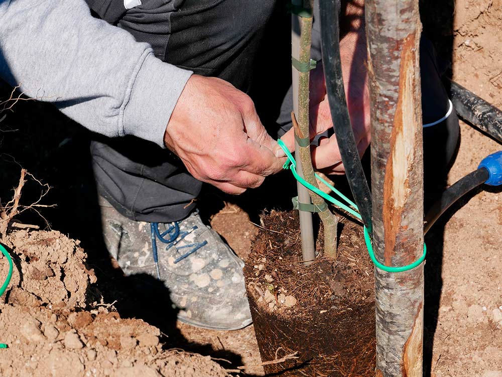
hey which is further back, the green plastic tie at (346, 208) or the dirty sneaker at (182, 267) the dirty sneaker
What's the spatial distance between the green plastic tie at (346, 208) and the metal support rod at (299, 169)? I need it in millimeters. approx. 74 millimeters
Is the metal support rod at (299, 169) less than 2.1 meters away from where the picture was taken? yes
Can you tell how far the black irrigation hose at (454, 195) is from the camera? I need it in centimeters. approx. 114.1 centimeters
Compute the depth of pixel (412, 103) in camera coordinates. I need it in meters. approx. 0.796 meters
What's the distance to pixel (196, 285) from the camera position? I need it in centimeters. approx. 125.8 centimeters
